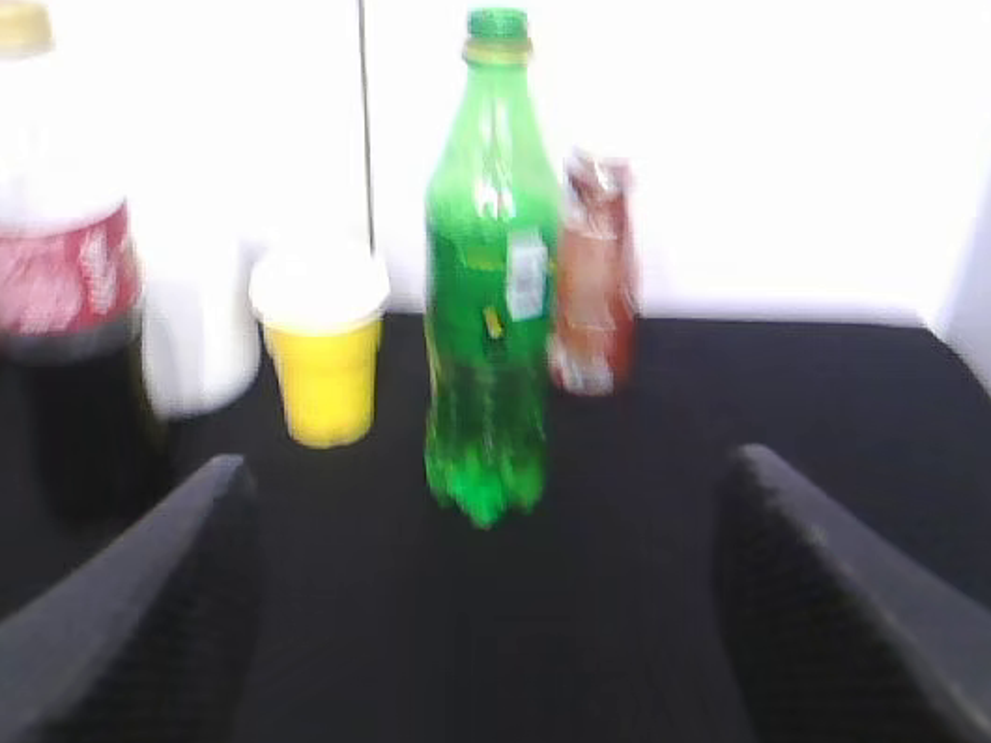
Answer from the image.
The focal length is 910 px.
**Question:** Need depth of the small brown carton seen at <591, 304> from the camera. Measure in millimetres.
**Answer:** 485 millimetres

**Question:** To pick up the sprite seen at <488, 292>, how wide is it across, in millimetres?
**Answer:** 53 millimetres

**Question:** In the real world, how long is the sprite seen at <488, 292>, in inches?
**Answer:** 9 inches

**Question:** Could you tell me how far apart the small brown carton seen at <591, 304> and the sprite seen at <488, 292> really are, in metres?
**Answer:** 0.13 metres

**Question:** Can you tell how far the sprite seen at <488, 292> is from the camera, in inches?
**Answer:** 15 inches

